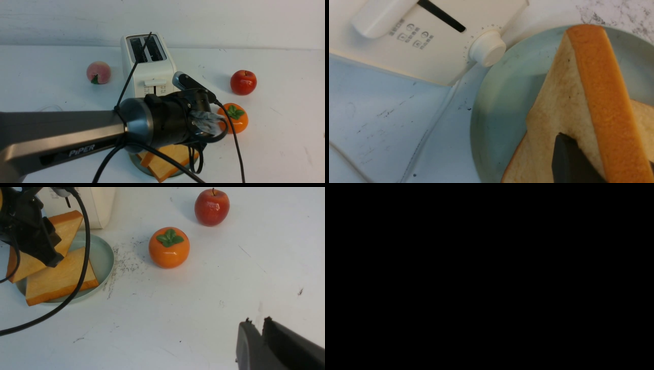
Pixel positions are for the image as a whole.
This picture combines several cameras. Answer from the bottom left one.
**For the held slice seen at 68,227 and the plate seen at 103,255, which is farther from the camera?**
the plate

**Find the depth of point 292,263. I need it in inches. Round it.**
approximately 20in

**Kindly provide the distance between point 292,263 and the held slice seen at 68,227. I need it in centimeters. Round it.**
approximately 45cm

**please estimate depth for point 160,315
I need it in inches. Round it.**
approximately 16in

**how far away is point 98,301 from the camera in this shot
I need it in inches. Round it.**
approximately 17in

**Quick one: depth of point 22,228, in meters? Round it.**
approximately 0.28m

